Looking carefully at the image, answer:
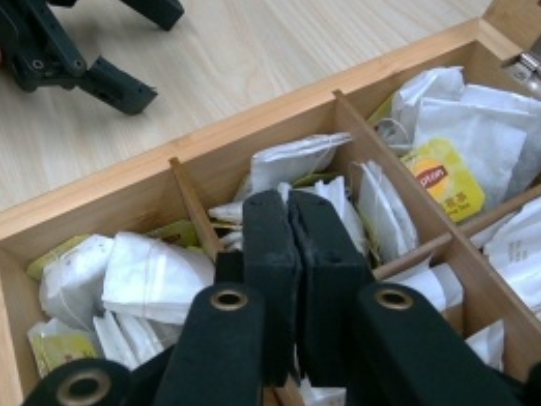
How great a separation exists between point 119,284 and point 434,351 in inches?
4.74

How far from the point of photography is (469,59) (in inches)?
7.84

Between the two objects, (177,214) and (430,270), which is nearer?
(430,270)

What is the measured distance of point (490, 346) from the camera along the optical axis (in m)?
0.141

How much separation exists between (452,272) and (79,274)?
132 millimetres

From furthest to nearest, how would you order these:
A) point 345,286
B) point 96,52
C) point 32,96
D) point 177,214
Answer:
point 96,52 → point 32,96 → point 177,214 → point 345,286

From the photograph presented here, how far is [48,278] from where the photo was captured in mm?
164

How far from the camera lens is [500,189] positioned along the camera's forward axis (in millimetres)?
175

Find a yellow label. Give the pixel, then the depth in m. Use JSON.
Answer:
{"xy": [448, 175], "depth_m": 0.172}

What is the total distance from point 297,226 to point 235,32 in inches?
10.00

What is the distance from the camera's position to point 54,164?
10.09 inches

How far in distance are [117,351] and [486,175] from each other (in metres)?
0.152

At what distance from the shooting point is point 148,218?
0.589 ft

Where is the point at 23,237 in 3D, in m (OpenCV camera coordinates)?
(-0.087, 0.012, 0.154)

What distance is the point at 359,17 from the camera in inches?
12.66

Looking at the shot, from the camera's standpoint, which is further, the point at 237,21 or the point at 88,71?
the point at 237,21

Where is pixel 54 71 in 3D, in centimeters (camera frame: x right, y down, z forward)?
(-11.5, -7.0, 23.2)

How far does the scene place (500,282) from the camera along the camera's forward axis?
0.141 m
